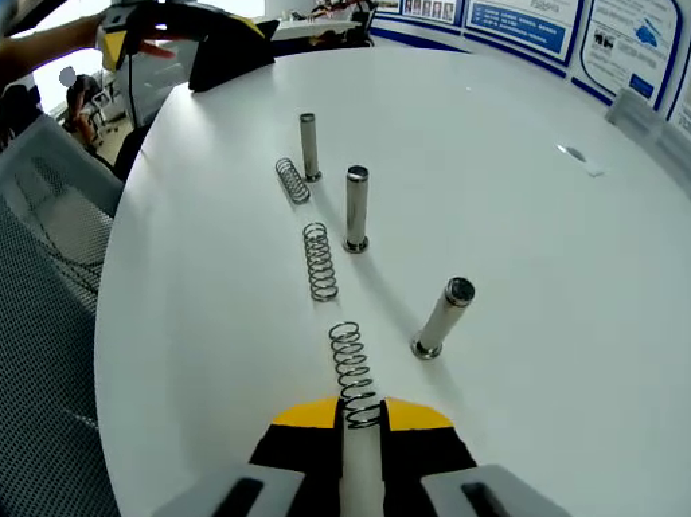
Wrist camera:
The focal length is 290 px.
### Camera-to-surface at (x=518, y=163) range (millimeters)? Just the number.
265

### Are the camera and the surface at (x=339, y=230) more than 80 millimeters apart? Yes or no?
yes

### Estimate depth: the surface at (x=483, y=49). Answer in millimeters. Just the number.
1866

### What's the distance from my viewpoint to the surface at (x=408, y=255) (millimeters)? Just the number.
182

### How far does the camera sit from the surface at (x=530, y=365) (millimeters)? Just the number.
130

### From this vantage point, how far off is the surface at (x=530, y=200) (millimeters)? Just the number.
222

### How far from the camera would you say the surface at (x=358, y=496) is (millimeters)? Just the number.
96

